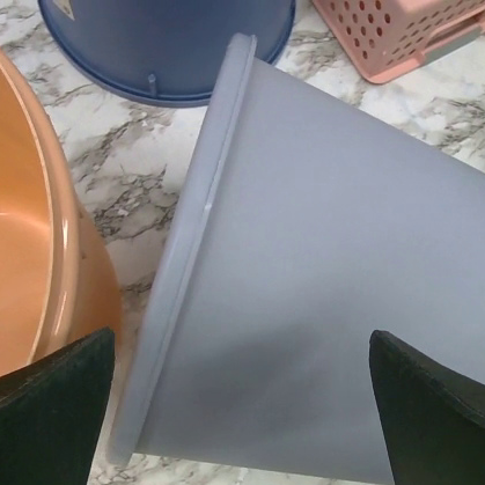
The estimated depth of the blue bucket seen at x=151, y=51 from the camera is 363 millimeters.
Looking through the camera, the orange bucket seen at x=1, y=278 is about 370 millimeters away.
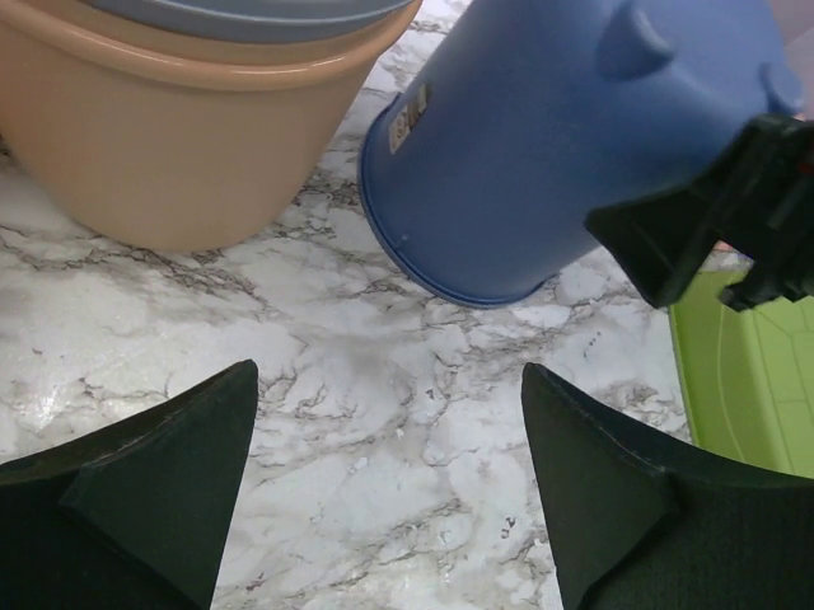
The estimated depth of the blue container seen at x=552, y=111 from the camera is 290 millimeters.
Looking through the camera, the label is about 392 millimeters away.
